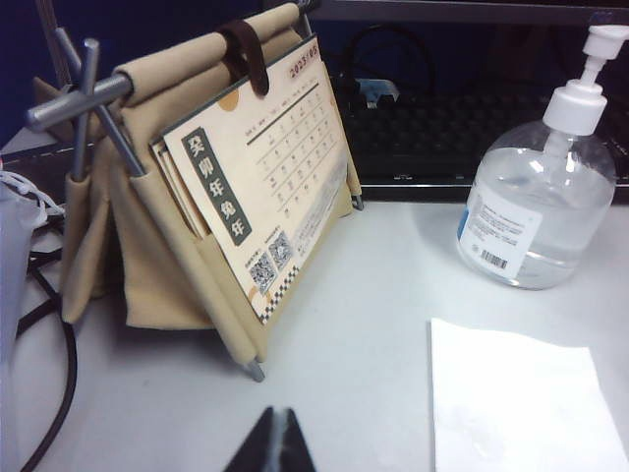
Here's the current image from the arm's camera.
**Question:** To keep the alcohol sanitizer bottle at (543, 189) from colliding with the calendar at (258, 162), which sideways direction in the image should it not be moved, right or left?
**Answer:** Left.

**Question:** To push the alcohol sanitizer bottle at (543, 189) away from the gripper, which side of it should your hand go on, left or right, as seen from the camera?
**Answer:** Left.

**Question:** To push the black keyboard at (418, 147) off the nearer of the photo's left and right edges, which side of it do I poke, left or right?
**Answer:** Left.

